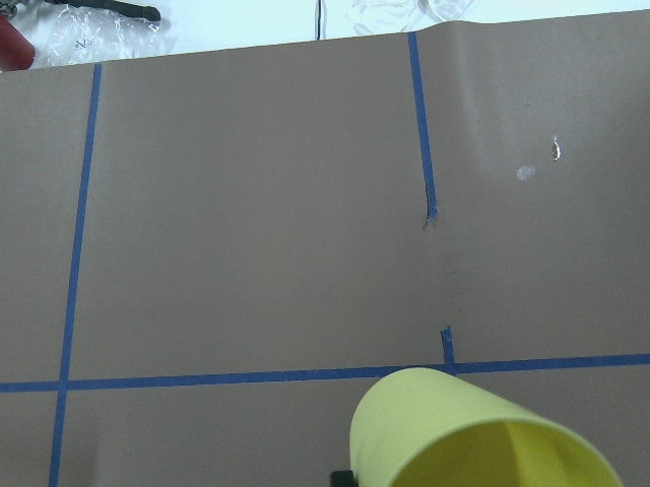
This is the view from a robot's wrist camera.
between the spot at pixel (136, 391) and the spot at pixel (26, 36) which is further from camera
the spot at pixel (26, 36)
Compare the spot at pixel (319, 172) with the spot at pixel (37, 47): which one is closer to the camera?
the spot at pixel (319, 172)
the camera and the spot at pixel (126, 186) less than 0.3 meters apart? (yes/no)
no
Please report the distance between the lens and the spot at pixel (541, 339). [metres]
0.464 meters
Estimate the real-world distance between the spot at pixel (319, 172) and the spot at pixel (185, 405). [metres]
0.285 meters
